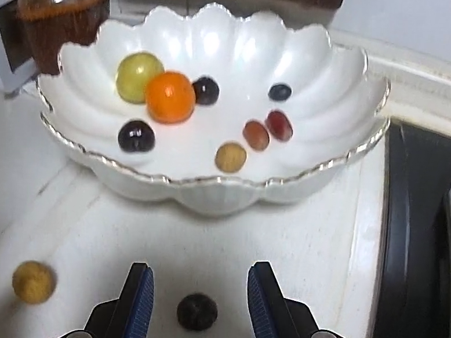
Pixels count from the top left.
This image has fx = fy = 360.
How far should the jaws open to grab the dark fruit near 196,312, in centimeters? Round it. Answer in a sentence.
A gripper closing on the dark fruit near 196,312 needs an opening of about 2 centimeters.
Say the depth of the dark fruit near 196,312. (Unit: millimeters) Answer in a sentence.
The depth of the dark fruit near 196,312 is 186 millimeters.
